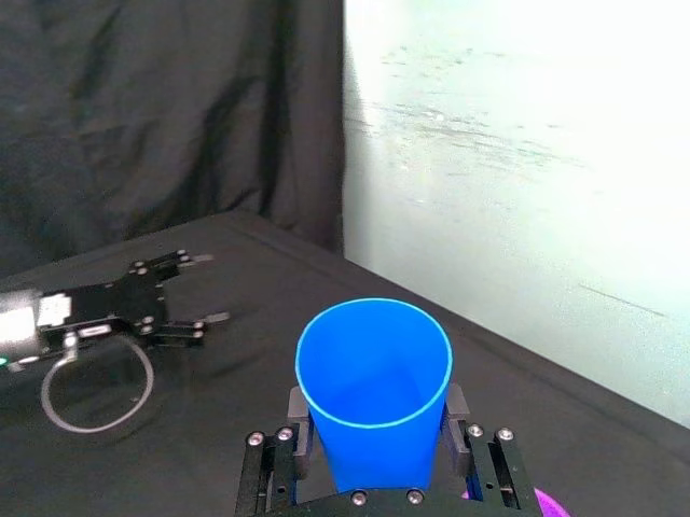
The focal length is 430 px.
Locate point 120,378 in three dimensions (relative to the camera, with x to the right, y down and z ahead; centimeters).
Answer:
(-25.3, 12.6, 46.6)

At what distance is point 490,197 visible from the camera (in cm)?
75.4

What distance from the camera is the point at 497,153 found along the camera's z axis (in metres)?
0.714

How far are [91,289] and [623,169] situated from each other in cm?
65.9

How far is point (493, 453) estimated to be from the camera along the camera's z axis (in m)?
0.151

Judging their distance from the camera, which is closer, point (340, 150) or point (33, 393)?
point (33, 393)

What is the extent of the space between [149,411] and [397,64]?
71.5cm

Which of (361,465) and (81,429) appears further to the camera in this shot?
(81,429)

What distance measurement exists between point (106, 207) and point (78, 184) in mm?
56

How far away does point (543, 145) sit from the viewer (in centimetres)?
65.2

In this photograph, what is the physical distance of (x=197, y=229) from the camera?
32.12 inches

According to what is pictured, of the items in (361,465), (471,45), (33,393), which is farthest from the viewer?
(471,45)

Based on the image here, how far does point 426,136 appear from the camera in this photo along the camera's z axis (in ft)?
2.668

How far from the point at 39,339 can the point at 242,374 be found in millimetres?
193

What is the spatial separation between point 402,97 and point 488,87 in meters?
0.188

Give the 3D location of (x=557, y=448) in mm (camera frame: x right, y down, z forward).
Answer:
(184, 162, 371)

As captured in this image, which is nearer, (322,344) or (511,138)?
(322,344)

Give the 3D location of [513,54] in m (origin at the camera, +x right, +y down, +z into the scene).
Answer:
(0.249, -0.320, 0.638)

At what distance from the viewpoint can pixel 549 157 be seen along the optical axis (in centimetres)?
65.0

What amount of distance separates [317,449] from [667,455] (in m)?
0.303

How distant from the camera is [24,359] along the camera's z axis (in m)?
0.353

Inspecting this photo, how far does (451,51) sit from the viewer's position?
714mm

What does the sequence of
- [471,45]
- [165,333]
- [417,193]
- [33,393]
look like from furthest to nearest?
[417,193] → [471,45] → [33,393] → [165,333]
